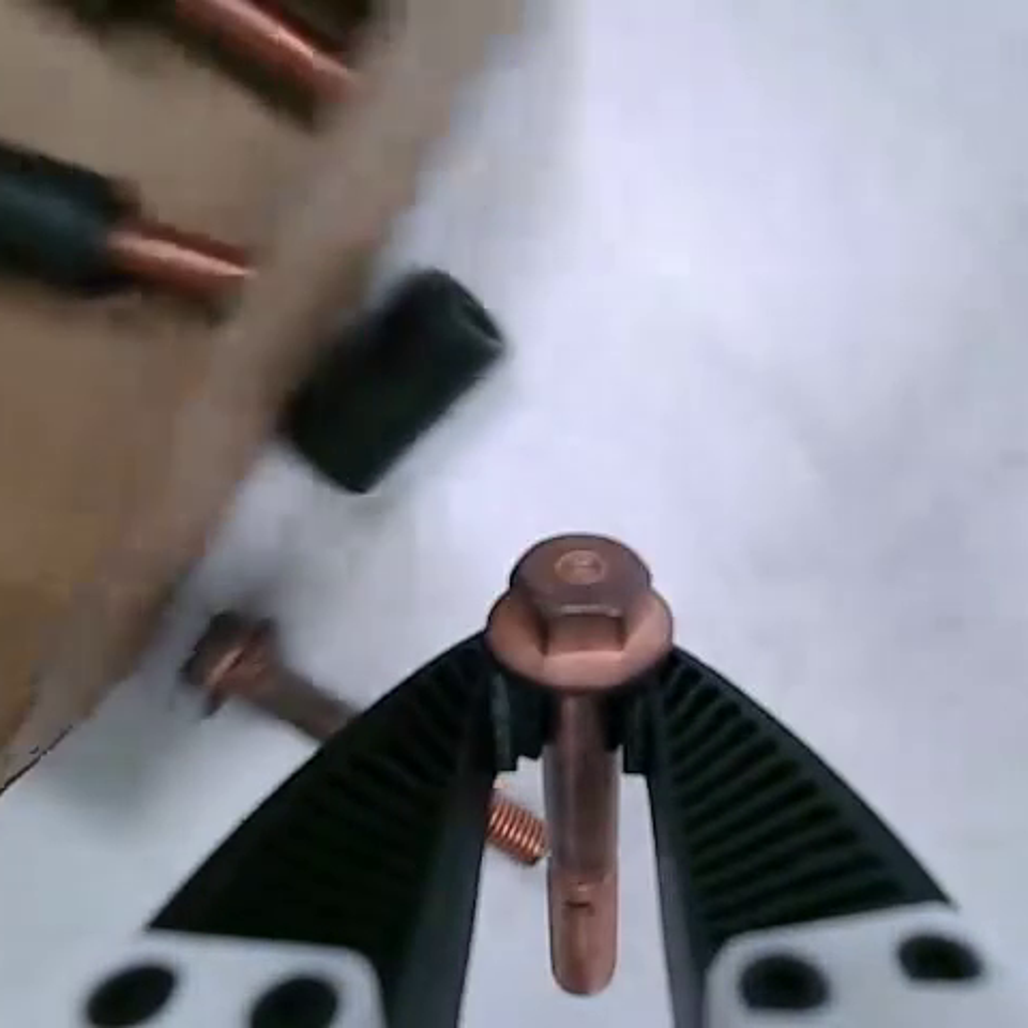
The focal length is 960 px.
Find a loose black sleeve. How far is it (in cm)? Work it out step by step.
Pixel: (395, 378)
Edges: (306, 462), (472, 296)
Size in pixels = √((472 - 306)² + (462 - 296)²) = 235 px
Actual size ≈ 4.0 cm
Distance from the camera = focal length · actual size / size in pixels = 960 · 4.0 / 235 = 16.3 cm
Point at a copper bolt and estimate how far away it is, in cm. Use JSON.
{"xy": [577, 729], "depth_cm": 11.6}
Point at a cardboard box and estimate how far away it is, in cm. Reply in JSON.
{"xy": [65, 427], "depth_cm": 17.4}
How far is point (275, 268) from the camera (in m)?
0.117
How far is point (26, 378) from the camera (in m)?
0.171
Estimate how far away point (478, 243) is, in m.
0.160
